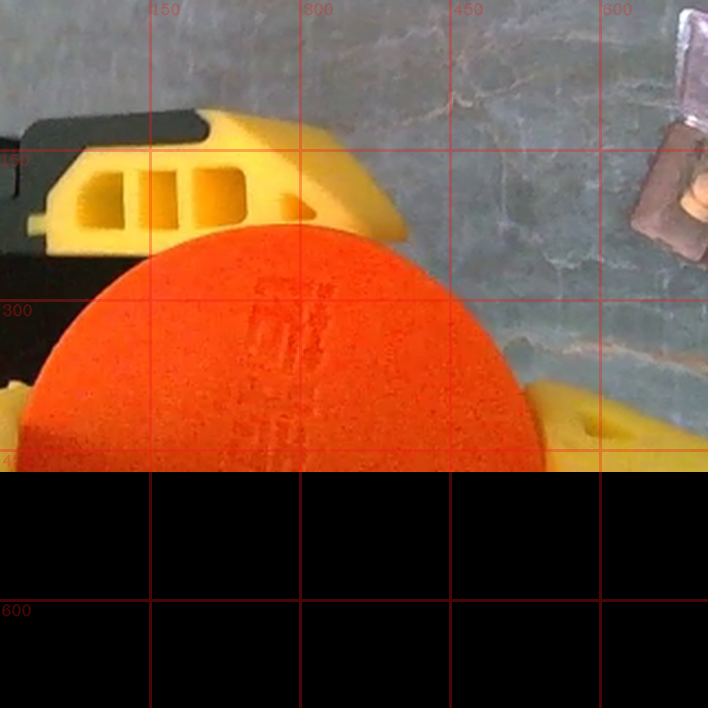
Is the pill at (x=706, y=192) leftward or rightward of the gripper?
right
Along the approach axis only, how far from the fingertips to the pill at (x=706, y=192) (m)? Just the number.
0.151
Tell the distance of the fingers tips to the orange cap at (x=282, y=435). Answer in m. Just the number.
0.022
